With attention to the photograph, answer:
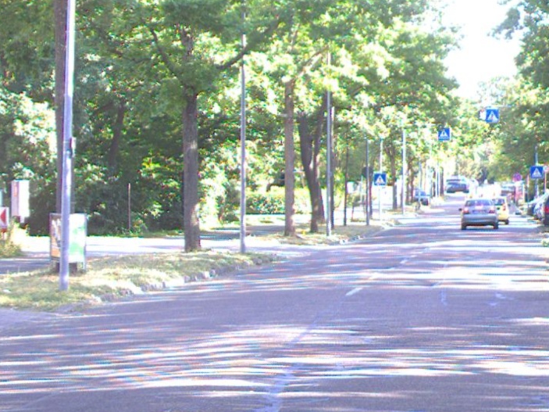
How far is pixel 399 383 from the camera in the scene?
22034 millimetres

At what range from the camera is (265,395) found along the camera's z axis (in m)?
20.8

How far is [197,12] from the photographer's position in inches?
2408

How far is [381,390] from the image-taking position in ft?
69.5

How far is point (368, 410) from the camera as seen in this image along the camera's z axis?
63.7ft

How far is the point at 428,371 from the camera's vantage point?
23.9m

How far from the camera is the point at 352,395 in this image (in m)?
20.8
